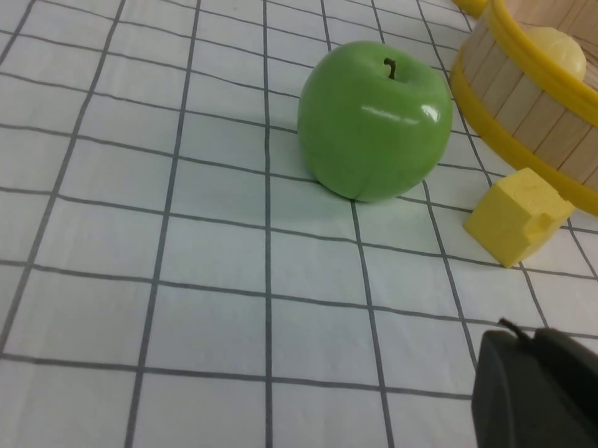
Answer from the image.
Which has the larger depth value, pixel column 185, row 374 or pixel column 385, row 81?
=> My answer is pixel column 385, row 81.
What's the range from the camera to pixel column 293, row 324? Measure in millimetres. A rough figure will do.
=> Maybe 239 millimeters.
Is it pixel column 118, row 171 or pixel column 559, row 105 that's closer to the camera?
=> Closer: pixel column 118, row 171
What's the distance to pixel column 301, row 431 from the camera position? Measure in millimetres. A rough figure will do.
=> Depth: 207 millimeters.
